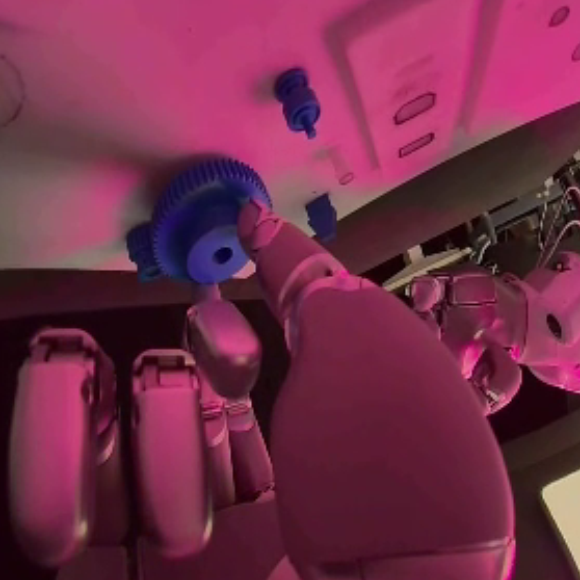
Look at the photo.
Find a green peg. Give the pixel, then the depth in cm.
No green peg visible.
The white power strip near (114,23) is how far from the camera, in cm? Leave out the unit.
No white power strip in view.
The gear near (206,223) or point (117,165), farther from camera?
gear near (206,223)
